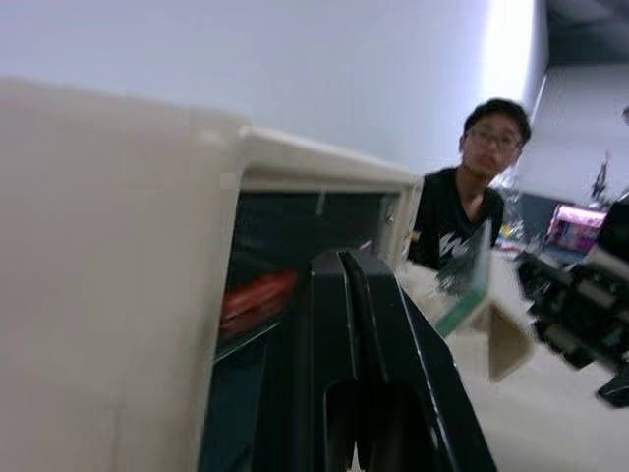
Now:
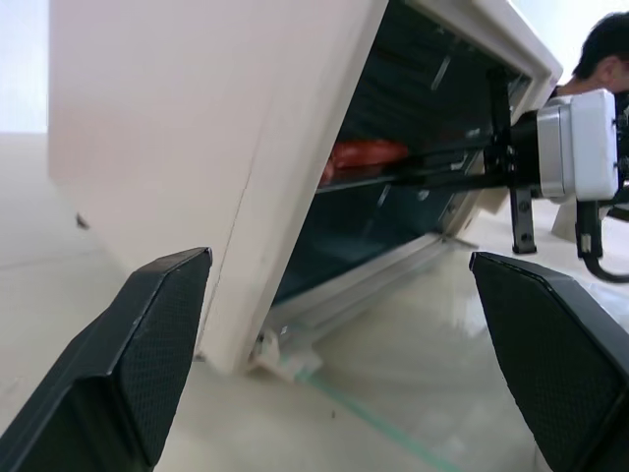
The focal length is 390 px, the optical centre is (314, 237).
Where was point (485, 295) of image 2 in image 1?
on the gripper
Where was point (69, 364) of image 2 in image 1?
on the gripper
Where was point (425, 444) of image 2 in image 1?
out of view
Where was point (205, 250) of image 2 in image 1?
on the gripper
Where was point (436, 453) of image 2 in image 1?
out of view
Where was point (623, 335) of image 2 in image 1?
on the gripper
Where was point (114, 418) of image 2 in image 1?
on the gripper
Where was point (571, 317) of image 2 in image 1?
on the gripper
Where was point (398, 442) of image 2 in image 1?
out of view
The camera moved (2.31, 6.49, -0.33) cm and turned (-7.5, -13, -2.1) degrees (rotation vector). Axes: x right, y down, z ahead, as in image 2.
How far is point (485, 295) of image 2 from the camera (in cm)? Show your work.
In image 1: it moves with the camera, so can't triangulate
Depth ≈ 9.6 cm
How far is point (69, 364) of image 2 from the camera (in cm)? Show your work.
In image 1: it moves with the camera, so can't triangulate
Depth ≈ 5.8 cm
